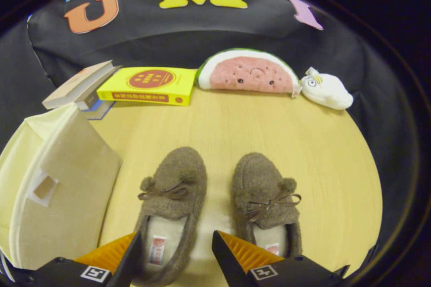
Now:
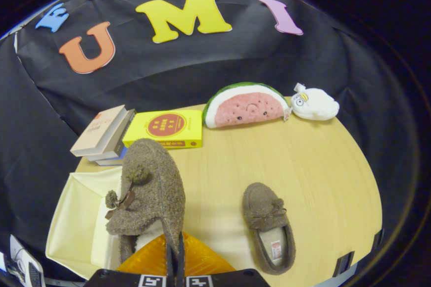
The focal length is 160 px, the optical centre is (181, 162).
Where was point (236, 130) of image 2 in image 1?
[234, 96]
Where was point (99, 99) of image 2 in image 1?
[88, 56]
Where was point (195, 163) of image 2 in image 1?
[177, 122]
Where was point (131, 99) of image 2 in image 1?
[123, 59]
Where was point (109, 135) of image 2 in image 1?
[85, 86]
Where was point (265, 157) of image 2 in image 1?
[267, 129]
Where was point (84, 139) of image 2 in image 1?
[59, 91]
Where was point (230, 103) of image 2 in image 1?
[232, 63]
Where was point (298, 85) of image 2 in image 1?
[310, 69]
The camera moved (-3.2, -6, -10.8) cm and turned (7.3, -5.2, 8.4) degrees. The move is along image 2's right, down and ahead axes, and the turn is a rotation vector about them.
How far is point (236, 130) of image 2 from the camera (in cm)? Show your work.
Same point in image 1: (234, 96)
Lens distortion: too large to triangulate
Estimated depth ≈ 52.3 cm
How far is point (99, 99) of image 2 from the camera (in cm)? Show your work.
Same point in image 1: (88, 56)
Lens distortion: too large to triangulate
Estimated depth ≈ 75.0 cm
